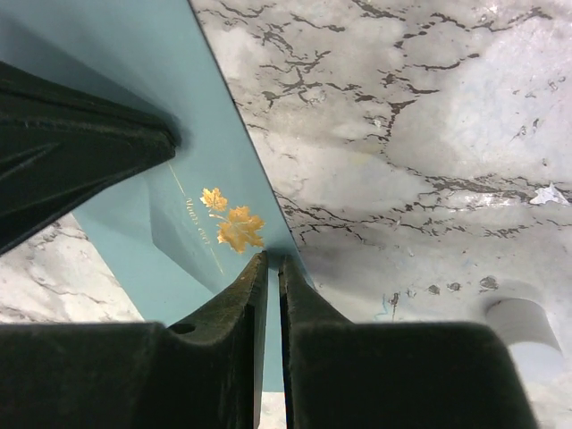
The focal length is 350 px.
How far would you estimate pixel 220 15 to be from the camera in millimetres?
111

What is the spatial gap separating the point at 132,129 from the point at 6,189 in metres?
0.05

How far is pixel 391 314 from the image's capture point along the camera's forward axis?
14.9 centimetres

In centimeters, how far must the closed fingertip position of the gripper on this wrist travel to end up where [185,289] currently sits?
5.9

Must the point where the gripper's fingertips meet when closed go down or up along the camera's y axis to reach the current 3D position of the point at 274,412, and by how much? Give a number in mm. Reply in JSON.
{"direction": "down", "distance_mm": 101}

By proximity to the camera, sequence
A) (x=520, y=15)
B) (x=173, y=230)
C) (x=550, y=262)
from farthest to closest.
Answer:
(x=173, y=230)
(x=550, y=262)
(x=520, y=15)

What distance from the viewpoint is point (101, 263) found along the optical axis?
0.19 metres

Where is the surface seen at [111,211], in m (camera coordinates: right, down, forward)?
(-0.085, -0.003, 0.167)

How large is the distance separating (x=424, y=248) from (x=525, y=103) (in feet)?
0.19

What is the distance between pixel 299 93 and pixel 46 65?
4.09 inches

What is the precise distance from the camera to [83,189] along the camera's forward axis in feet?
0.41

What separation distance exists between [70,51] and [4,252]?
78 mm

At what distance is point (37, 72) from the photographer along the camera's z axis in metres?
0.14

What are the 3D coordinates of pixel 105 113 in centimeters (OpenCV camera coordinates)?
(-6.0, -3.4, 11.4)

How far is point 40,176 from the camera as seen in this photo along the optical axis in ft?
0.38

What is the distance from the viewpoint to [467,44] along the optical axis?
9.5 centimetres

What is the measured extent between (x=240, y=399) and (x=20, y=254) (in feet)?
0.67

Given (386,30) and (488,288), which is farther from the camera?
(488,288)

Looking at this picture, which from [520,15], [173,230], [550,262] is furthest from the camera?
[173,230]

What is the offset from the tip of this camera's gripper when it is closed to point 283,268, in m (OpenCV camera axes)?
(0.004, -0.001, -0.021)

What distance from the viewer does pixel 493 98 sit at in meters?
0.10

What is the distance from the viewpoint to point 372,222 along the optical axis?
0.13 m

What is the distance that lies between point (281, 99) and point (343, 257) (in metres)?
0.07

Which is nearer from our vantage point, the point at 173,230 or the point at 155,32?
the point at 155,32

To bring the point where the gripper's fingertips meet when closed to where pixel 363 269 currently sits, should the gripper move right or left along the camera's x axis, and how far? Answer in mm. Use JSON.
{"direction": "right", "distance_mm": 36}

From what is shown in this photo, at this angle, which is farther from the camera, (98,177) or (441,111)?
(98,177)

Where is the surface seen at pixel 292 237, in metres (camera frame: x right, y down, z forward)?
(0.002, 0.008, 0.145)
